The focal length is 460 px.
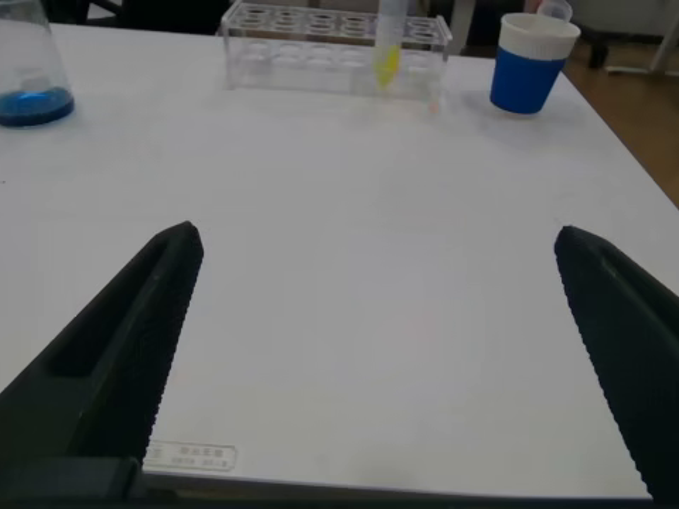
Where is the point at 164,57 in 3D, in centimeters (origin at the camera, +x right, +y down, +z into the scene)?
(-21.6, -24.4, 57.0)

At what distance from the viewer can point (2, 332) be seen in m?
0.262

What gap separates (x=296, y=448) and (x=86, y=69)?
0.515 metres

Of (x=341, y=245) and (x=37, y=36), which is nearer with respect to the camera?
(x=341, y=245)

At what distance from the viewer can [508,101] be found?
19.60 inches

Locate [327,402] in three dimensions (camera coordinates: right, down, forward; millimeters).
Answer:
(-6, 78, 242)

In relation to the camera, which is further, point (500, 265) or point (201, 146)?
point (201, 146)

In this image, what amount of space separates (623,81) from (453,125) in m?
2.729

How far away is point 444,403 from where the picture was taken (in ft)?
0.806

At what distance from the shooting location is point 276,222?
351 mm

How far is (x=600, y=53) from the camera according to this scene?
2690 millimetres

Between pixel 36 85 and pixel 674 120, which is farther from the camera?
pixel 674 120

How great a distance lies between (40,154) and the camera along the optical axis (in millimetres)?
399

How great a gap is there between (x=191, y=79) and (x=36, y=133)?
176mm

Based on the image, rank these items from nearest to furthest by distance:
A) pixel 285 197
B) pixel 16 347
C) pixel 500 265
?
pixel 16 347 < pixel 500 265 < pixel 285 197

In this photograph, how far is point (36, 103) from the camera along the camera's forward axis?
0.422 m

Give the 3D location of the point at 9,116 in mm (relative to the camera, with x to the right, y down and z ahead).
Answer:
(-302, -126, 420)

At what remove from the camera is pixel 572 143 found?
1.540 feet

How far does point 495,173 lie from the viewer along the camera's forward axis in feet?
1.380

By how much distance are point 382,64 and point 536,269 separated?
29.1 cm

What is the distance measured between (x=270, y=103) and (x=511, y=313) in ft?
1.106

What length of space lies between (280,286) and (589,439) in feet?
0.646

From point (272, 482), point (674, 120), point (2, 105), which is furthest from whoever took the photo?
point (674, 120)
